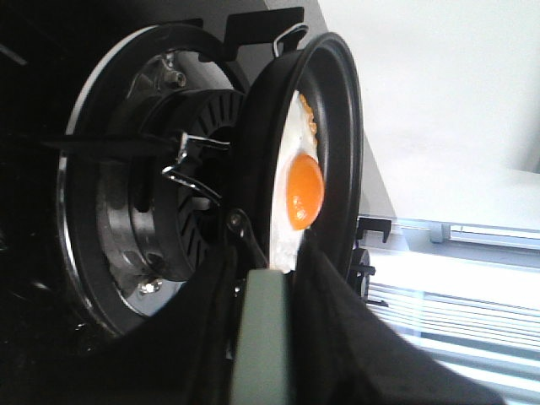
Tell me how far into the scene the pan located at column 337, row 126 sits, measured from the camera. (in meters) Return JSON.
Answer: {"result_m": 0.281}
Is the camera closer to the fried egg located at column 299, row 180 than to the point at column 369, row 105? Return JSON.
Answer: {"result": true}
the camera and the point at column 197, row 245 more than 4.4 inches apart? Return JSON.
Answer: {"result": true}
